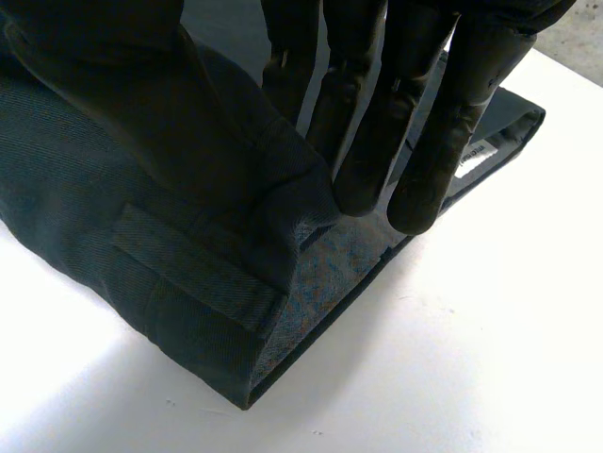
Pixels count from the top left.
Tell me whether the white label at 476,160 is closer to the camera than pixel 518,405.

no

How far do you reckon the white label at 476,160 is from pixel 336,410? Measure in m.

approx. 0.208 m

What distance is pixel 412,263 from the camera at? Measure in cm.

approx. 18.3 cm

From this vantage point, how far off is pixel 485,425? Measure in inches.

approx. 5.7 in

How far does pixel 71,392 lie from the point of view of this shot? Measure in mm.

approx. 116 mm

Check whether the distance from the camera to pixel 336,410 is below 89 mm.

no

